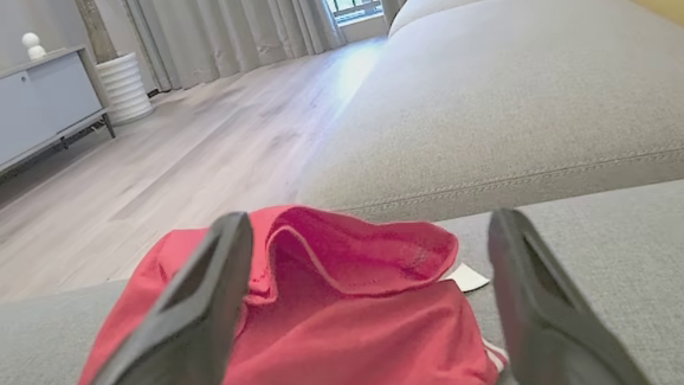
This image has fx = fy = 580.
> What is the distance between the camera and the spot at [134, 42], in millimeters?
Around 3970 millimeters.
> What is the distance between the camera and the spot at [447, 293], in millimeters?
Around 268 millimeters.
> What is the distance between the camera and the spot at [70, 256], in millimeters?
Around 1684 millimeters.
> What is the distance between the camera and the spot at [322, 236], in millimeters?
Around 262 millimeters.
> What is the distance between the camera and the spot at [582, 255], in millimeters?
Around 335 millimeters.
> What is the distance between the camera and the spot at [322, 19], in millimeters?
Around 3701 millimeters.
